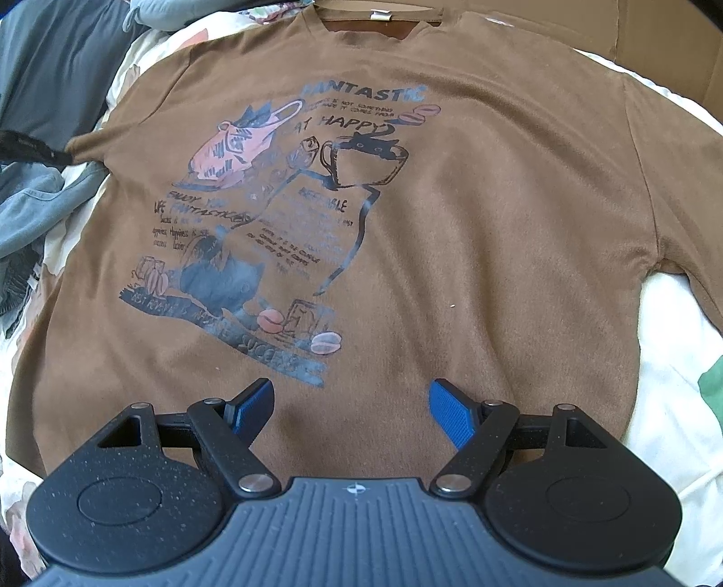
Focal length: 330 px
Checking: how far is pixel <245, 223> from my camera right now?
9.7 inches
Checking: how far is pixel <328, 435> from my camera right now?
7.0 inches
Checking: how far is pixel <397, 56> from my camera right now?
10.7 inches
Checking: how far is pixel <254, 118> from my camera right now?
11.7 inches
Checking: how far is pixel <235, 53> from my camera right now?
14.6 inches
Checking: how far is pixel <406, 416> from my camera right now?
6.8 inches
